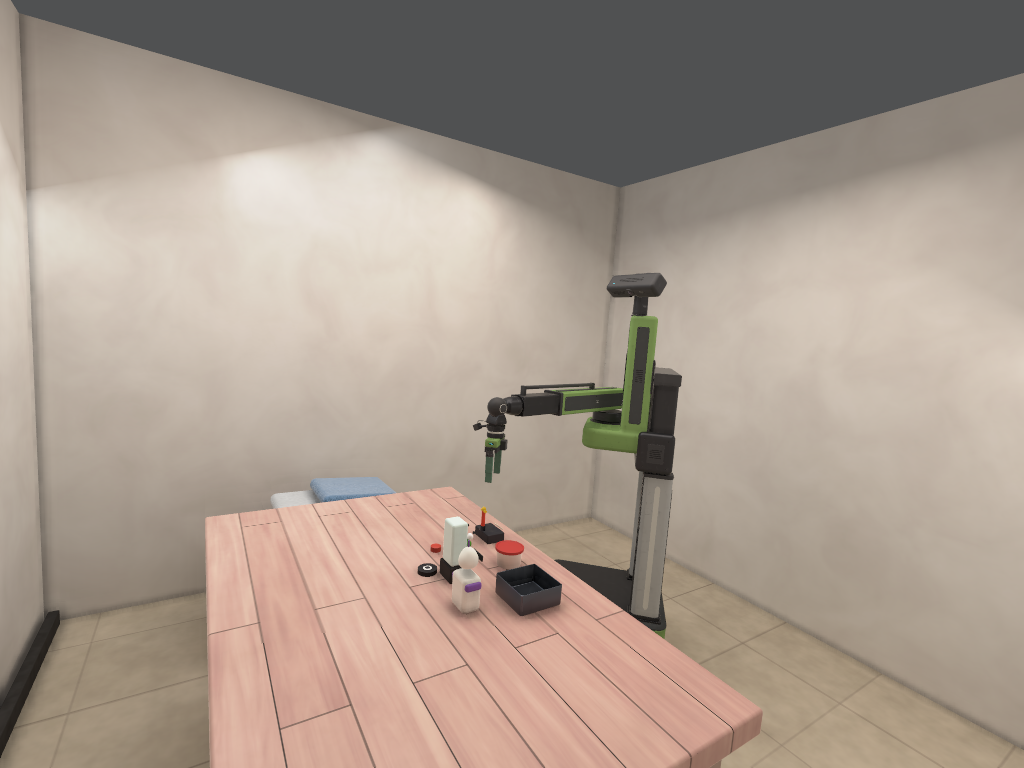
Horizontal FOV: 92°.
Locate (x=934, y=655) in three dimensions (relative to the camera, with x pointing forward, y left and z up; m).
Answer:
(2.136, -1.837, -1.181)

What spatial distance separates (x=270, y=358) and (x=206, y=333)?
12.24 inches

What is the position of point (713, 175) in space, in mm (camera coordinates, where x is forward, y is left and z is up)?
(3049, -1250, 1294)

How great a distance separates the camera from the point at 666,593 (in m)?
2.89

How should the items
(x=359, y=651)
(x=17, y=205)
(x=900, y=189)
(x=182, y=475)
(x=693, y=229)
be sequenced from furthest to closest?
(x=693, y=229) → (x=182, y=475) → (x=900, y=189) → (x=17, y=205) → (x=359, y=651)

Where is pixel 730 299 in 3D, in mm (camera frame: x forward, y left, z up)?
(2953, -1313, 508)

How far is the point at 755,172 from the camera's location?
2818mm

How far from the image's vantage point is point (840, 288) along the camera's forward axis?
2446mm

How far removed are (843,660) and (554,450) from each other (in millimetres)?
2036

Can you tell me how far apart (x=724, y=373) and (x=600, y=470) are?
52.49 inches

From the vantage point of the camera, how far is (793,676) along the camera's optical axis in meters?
2.24

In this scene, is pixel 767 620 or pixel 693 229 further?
pixel 693 229

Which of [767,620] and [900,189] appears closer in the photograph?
[900,189]

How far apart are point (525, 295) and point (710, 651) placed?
2.33 m

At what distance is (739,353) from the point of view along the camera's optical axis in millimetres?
2905

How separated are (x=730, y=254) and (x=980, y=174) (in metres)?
1.12

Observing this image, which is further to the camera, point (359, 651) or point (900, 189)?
point (900, 189)

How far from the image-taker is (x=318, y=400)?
2.76 metres

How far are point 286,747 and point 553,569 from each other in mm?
899

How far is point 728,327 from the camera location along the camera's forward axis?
296.5 centimetres

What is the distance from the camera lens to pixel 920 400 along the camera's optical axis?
7.137 ft

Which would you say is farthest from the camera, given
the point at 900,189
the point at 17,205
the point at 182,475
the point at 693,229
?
the point at 693,229

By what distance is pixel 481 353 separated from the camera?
3277mm
